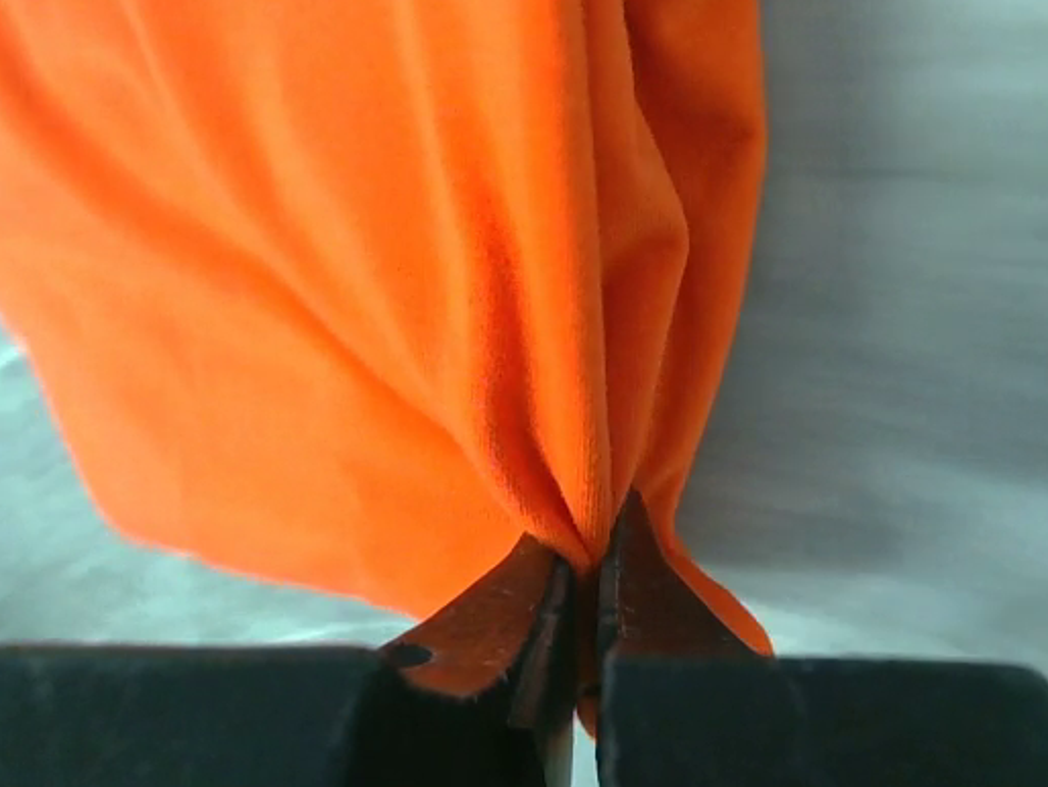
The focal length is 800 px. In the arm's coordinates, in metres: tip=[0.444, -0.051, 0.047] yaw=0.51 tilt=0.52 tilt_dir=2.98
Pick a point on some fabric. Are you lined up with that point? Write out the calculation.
Fabric: pixel (357, 217)
Where the gripper would land: (664, 417)
Gap right in the image ≈ -0.060 m
Gap up in the image ≈ 0.043 m
Image right, in the arm's axes = (cos(yaw), sin(yaw)) = (cos(0.51), sin(0.51)) = (0.873, 0.488)
Image up, in the arm's axes = (-sin(yaw), cos(yaw)) = (-0.488, 0.873)
Move = gap right · image right + gap up · image up = -0.060 · (0.873, 0.488) + 0.043 · (-0.488, 0.873) = (-0.073, 0.008) m
New position = tip + move = (0.444, -0.051) + (-0.073, 0.008) = (0.371, -0.043) m
Distance to move = √((-0.073)² + 0.008²) = 0.073 m
Lined up (within 0.02 m)? 0.073 ≥ 0.02, so no
